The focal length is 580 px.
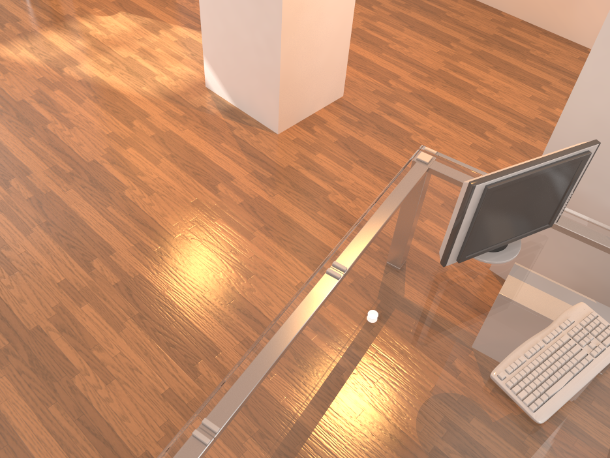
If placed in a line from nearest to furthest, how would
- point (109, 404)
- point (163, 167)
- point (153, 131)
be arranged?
point (109, 404) < point (163, 167) < point (153, 131)

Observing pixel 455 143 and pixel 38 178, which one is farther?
pixel 455 143

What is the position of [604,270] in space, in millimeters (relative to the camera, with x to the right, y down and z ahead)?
(1057, 146, 2032)

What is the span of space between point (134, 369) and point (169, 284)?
0.46 metres

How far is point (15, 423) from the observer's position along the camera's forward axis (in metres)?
2.30

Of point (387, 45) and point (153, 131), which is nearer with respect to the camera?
point (153, 131)

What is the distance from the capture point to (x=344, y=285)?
1.92m

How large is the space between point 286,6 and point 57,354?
6.69ft

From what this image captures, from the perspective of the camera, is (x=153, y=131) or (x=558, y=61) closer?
(x=153, y=131)

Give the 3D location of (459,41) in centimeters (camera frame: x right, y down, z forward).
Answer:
(123, -149, 458)

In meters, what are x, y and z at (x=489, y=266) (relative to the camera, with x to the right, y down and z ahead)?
(0.64, 0.13, 2.01)

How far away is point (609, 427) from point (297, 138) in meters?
2.45

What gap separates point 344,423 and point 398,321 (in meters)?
0.38

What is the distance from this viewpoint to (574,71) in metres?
4.37

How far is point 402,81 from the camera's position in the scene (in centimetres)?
413

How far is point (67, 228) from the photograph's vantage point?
9.85ft

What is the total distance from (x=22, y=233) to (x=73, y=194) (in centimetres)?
34

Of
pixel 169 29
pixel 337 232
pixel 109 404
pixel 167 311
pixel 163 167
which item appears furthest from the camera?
pixel 169 29

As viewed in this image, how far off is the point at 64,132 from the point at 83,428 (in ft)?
6.30

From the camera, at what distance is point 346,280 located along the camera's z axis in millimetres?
1934

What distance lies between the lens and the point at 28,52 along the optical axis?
409 cm

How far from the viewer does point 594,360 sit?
5.77ft

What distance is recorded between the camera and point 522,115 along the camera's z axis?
393cm
